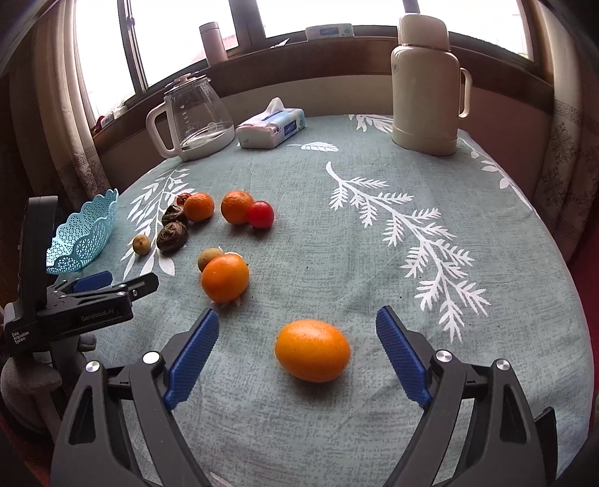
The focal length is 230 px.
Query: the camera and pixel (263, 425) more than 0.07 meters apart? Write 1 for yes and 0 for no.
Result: 1
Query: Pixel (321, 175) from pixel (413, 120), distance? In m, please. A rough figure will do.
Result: ~0.19 meters
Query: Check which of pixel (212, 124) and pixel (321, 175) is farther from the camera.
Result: Pixel (212, 124)
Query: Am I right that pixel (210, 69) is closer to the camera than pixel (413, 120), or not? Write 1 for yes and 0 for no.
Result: 0
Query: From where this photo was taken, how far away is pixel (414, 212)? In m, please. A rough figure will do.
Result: ~0.22 meters
